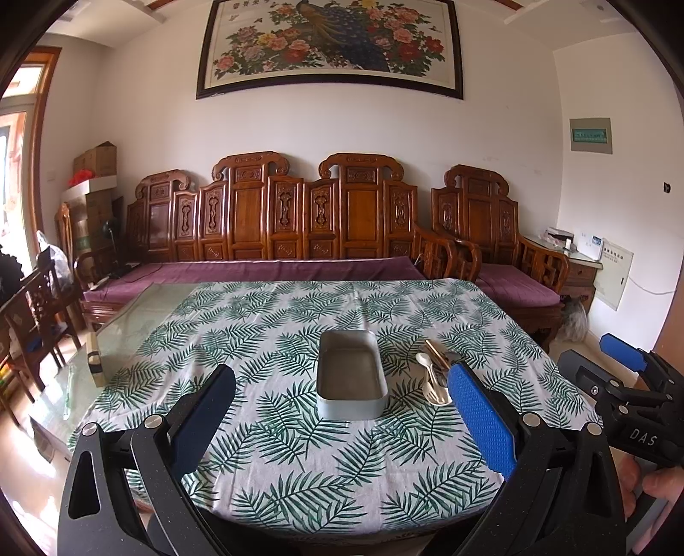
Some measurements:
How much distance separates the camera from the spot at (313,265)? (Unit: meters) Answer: 1.430 meters from the camera.
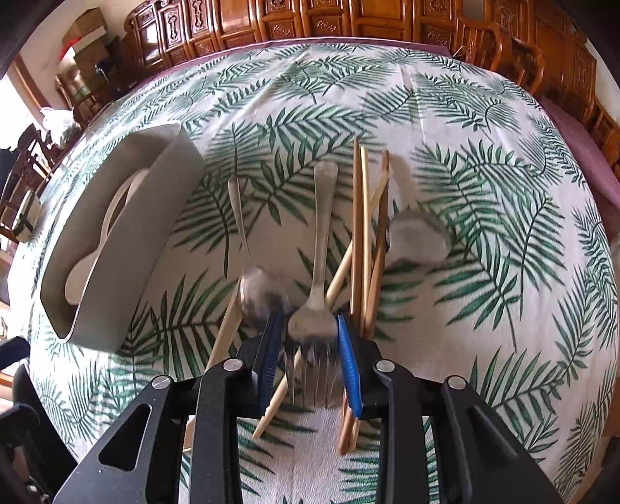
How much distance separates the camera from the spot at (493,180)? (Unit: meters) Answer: 0.155 meters from the camera.
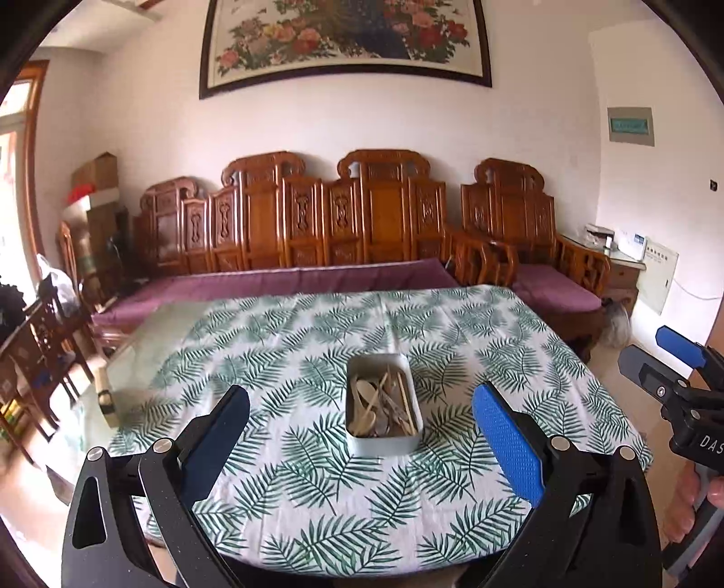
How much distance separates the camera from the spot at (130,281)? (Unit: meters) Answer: 1.349 meters from the camera.
